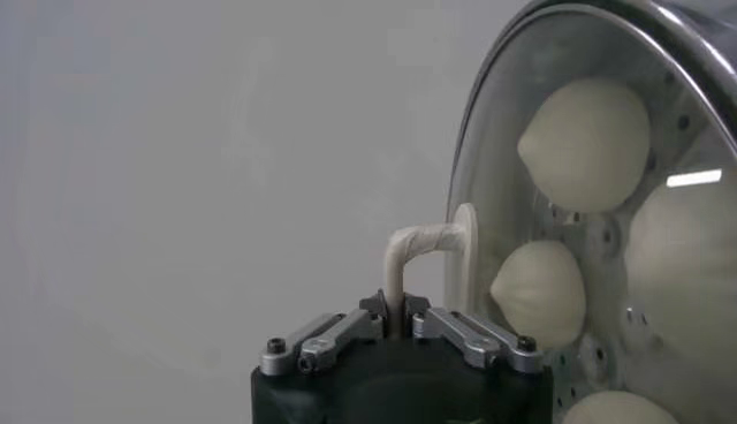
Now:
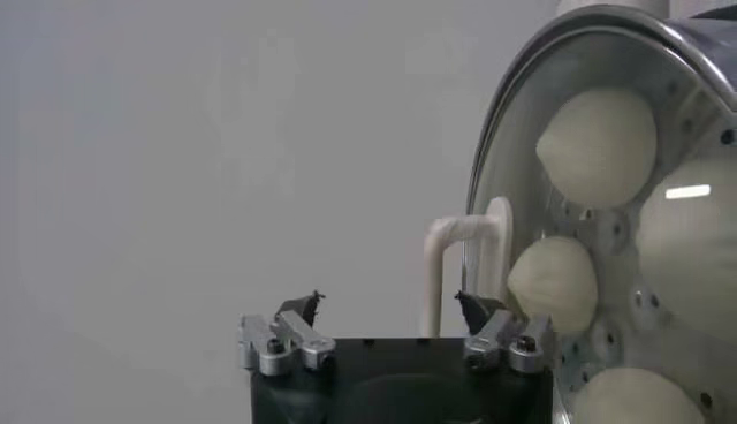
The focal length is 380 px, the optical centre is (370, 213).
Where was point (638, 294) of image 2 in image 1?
[629, 310]
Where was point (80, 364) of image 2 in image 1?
[51, 374]
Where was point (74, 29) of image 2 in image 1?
[32, 18]
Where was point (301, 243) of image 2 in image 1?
[281, 244]
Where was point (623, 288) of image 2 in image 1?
[613, 300]
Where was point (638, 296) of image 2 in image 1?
[629, 312]
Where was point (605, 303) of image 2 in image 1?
[593, 315]
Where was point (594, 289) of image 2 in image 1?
[583, 300]
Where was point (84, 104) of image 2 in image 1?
[47, 99]
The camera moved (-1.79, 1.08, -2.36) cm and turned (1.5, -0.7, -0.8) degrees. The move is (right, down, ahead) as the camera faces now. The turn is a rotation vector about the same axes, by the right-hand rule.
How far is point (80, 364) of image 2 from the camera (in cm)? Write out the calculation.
In image 1: (51, 374)
Lens distortion: small
Corrected for the turn = (51, 374) rotated by (-1.5, 0.7, 0.8) degrees = (53, 380)
Parallax in x = 53 - 80 = -27 px
Pixels from centre = 53 - 370 = -317 px
Depth = (focal length * move right - pixels from centre * move ahead) / parallax = (380 * (-1.79) - (-317) * (-2.36)) / (-27) = (-680.2 - 748.12) / (-27) = -1428.32 / (-27) = 52.9 cm
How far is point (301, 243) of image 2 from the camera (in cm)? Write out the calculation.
In image 1: (281, 244)
Lens distortion: small
Corrected for the turn = (281, 244) rotated by (-1.5, 0.7, 0.8) degrees = (285, 253)
Parallax in x = 285 - 301 = -16 px
Pixels from centre = 285 - 370 = -85 px
Depth = (focal length * move right - pixels from centre * move ahead) / parallax = (380 * (-1.79) - (-85) * (-2.36)) / (-16) = (-680.2 - 200.6) / (-16) = -880.8 / (-16) = 55.0 cm
